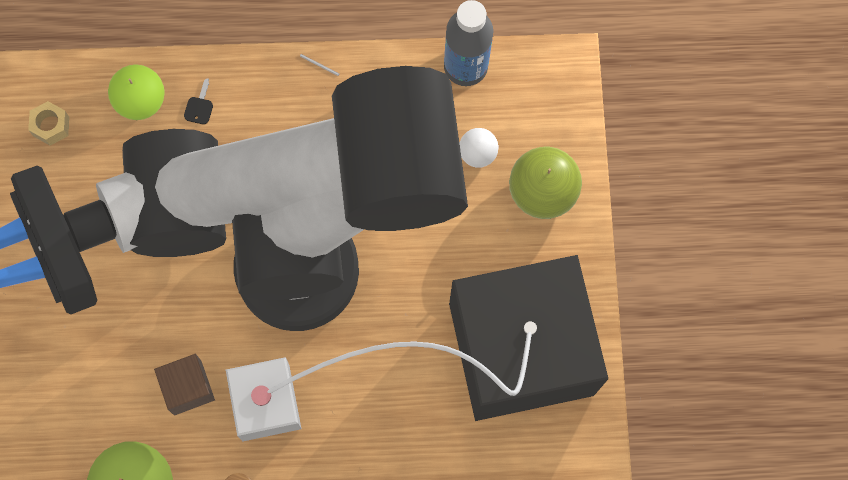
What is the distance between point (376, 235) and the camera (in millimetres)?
1496

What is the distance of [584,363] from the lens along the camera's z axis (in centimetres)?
134.7

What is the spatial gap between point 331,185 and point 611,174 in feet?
3.664

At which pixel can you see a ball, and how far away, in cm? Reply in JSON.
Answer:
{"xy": [478, 147], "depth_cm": 148.0}

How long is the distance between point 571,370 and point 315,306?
27.9cm

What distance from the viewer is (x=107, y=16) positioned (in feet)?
7.455

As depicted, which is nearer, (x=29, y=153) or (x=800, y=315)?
(x=29, y=153)

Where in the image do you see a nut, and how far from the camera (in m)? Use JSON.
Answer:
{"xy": [44, 113], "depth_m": 1.515}

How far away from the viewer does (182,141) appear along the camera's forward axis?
1410 millimetres

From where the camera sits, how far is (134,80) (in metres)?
1.480

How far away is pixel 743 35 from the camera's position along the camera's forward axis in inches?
89.70

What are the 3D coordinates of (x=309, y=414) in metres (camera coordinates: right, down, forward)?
(-0.119, 0.182, 1.444)

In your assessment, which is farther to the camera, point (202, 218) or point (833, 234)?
point (833, 234)

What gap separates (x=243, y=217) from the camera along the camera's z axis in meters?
1.301

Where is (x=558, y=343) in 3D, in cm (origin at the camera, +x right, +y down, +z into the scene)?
(13.1, 10.1, 135.2)

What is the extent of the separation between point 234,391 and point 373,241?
0.739ft

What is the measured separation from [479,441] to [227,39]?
3.461 feet

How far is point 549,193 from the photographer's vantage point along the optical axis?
144.1 centimetres

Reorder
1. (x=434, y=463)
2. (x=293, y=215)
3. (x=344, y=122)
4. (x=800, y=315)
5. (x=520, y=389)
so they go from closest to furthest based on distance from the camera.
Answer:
(x=344, y=122) → (x=293, y=215) → (x=520, y=389) → (x=434, y=463) → (x=800, y=315)
